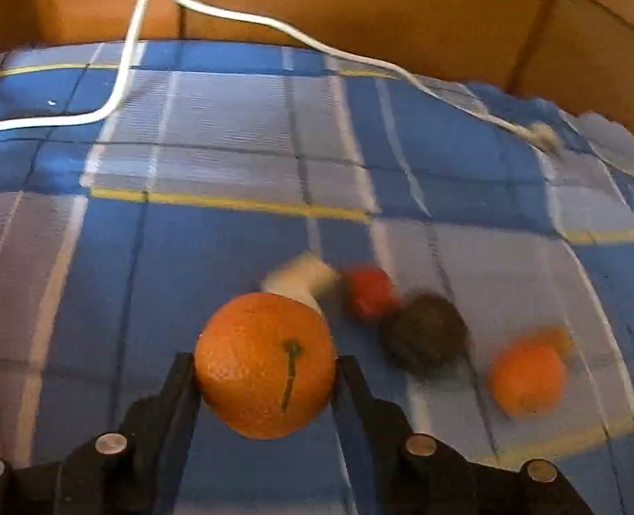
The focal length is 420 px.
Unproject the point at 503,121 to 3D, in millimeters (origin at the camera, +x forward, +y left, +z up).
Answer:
(364, -186, 130)

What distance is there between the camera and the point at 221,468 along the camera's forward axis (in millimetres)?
145

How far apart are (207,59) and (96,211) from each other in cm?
19.4

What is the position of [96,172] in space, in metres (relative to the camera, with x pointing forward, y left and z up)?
(0.219, 0.130, 0.051)

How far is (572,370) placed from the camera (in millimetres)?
218

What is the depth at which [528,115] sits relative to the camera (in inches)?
17.02

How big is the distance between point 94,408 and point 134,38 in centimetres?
22.3

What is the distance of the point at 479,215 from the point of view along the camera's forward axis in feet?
0.93

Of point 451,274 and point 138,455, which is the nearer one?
point 138,455

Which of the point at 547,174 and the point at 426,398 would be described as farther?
the point at 547,174

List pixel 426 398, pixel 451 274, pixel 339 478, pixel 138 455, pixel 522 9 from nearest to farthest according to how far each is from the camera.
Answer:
1. pixel 138 455
2. pixel 339 478
3. pixel 426 398
4. pixel 451 274
5. pixel 522 9

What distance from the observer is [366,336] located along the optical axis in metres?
0.20

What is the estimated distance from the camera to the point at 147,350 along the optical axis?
6.58 inches

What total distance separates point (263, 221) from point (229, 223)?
19 mm

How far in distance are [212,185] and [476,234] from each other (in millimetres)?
175

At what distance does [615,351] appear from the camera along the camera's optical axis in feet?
0.78

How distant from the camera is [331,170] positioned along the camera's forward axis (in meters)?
0.27
